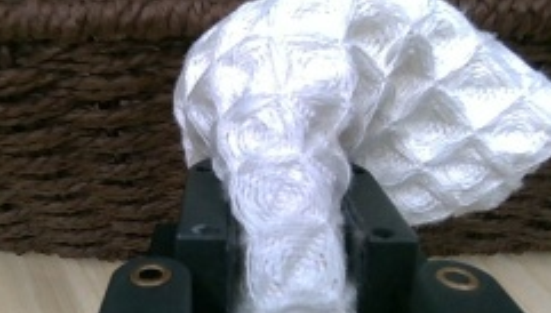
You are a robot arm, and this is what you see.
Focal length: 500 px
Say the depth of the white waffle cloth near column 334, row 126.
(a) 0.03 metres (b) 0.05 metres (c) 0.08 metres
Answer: c
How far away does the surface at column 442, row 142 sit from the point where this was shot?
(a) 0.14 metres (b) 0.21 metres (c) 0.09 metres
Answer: c
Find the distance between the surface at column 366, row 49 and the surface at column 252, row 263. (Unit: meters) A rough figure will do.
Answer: 0.04 metres.
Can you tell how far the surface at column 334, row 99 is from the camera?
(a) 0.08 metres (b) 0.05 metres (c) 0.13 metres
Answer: a
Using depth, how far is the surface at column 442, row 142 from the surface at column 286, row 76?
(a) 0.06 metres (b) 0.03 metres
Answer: b
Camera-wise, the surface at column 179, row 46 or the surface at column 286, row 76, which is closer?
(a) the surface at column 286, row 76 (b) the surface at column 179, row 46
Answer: a
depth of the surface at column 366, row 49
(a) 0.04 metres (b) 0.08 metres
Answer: b
